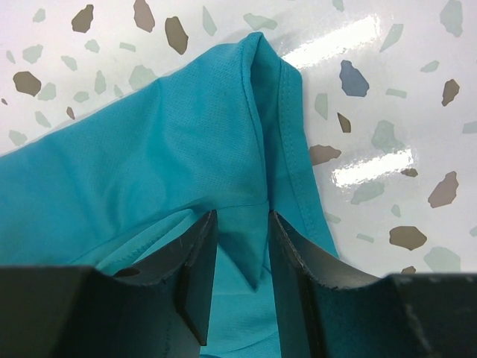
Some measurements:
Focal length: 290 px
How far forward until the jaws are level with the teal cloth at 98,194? 0.037 metres
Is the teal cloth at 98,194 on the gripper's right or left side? left
